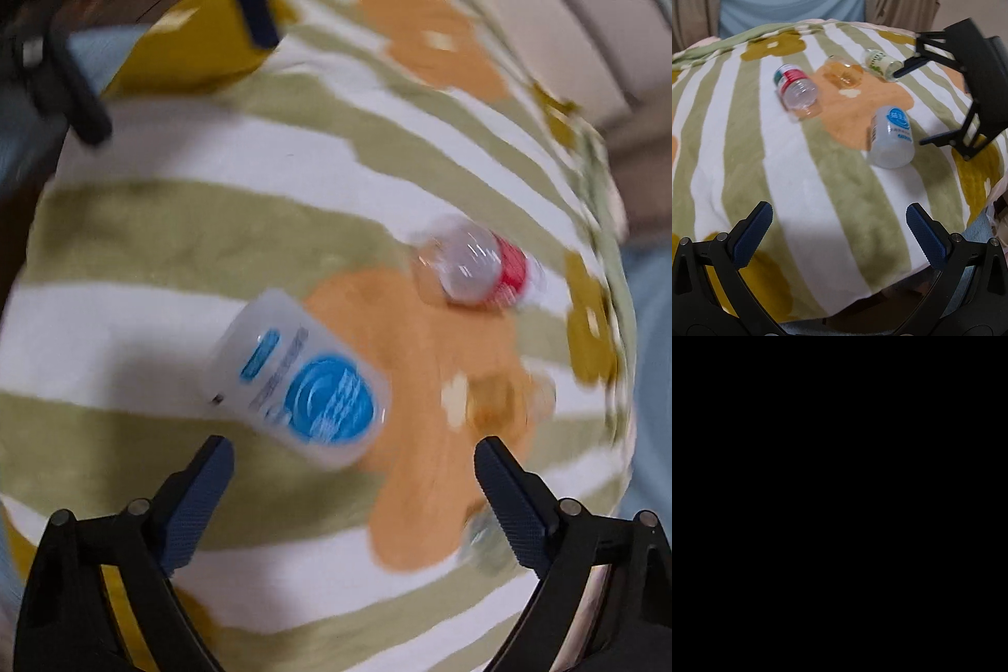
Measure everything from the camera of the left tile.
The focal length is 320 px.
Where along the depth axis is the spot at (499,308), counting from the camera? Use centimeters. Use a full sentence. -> The spot at (499,308) sits 26.8 centimeters from the camera.
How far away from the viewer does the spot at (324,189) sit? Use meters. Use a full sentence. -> The spot at (324,189) has a depth from the camera of 0.193 meters.
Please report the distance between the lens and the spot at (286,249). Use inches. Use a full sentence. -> From the lens, the spot at (286,249) is about 6.9 inches away.
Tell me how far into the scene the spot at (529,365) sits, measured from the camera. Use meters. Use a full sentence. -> Relative to the camera, the spot at (529,365) sits at a depth of 0.287 meters.
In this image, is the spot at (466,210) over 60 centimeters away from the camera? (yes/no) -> no
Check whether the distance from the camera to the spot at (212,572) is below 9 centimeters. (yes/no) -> no
